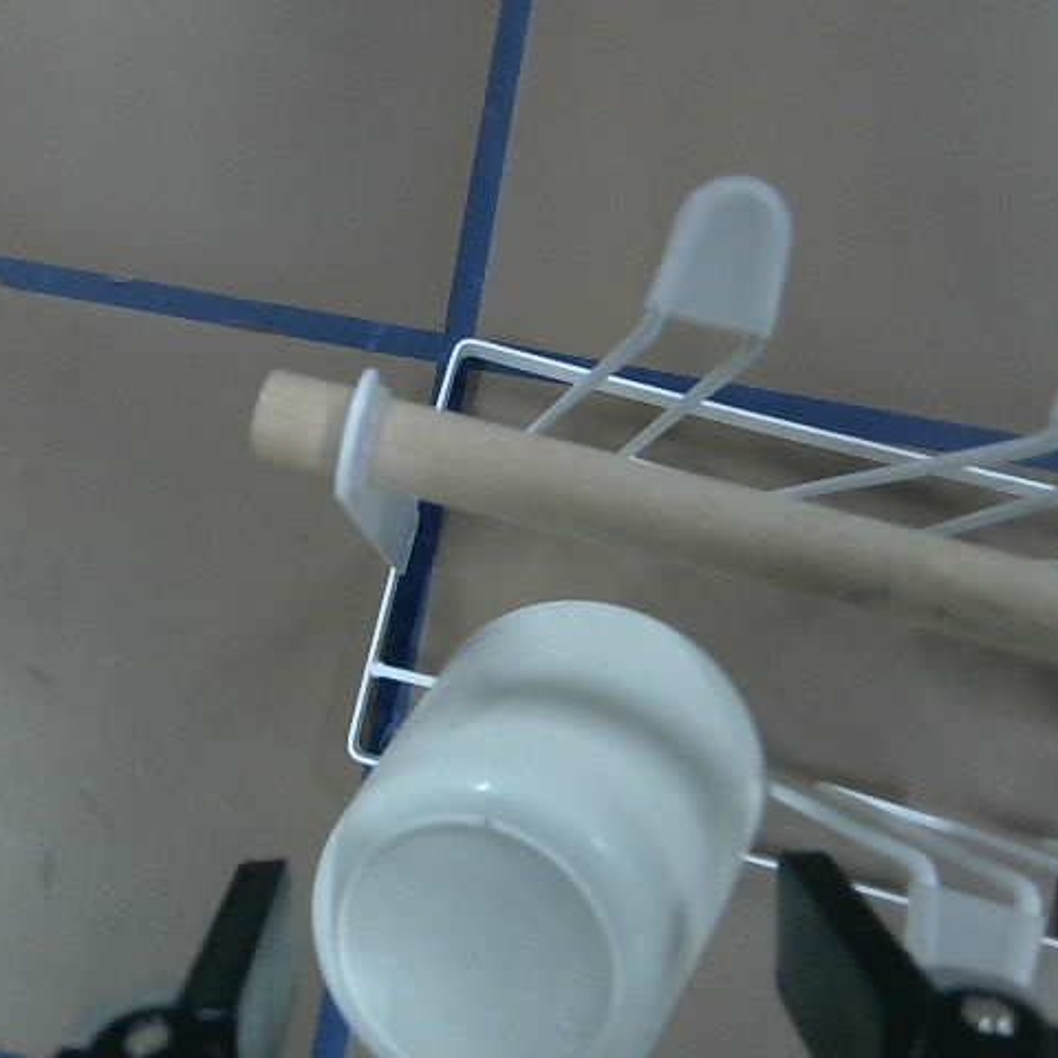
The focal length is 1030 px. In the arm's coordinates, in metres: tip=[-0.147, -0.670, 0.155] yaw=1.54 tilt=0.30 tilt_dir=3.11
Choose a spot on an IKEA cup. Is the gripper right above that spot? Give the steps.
IKEA cup: pixel (558, 774)
Where the gripper would land: (529, 898)
Error right in the image ~ 0.004 m
Error up in the image ~ 0.019 m
Image right, in the arm's axes = (cos(yaw), sin(yaw)) = (cos(1.54), sin(1.54)) = (0.031, 1.000)
Image up, in the arm's axes = (-sin(yaw), cos(yaw)) = (-1.000, 0.031)
Move = error right * image right + error up * image up = 0.004 * (0.031, 1.000) + 0.019 * (-1.000, 0.031) = (-0.019, 0.005) m
Goal = tip + move = (-0.147, -0.670) + (-0.019, 0.005) = (-0.166, -0.665) m
Length of the move = sqrt((-0.019)**2 + 0.005**2) = 0.01965 m
Lined up (within 0.02 m)? 0.01965 < 0.02, so yes
